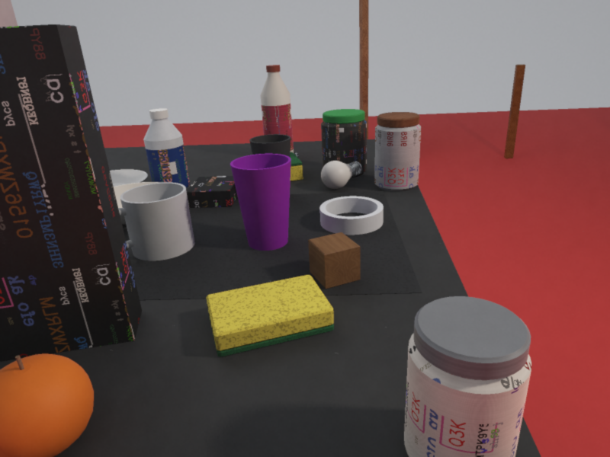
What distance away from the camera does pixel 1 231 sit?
14.54 inches

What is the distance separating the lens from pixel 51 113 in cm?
34.3

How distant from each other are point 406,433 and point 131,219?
16.56 inches

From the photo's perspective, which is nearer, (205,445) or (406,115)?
(205,445)

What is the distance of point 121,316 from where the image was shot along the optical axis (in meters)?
0.419

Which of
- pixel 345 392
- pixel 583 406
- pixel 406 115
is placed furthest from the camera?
pixel 583 406

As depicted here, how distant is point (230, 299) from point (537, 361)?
44.81 inches

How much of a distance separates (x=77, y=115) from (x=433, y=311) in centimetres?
29.6

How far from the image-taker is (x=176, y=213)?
577mm

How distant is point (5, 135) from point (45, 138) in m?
0.027

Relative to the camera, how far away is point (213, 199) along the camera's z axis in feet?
2.465

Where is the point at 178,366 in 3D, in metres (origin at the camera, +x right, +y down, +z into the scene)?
(-0.111, 0.120, 0.395)

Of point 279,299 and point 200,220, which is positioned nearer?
point 279,299

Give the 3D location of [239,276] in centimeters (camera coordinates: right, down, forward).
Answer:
(-7.7, 5.6, 53.7)

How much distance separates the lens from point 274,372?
1.255ft

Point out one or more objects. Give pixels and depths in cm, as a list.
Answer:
- jar (397, 151): 75.0 cm

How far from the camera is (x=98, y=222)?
382 mm

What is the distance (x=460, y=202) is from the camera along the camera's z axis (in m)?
2.414
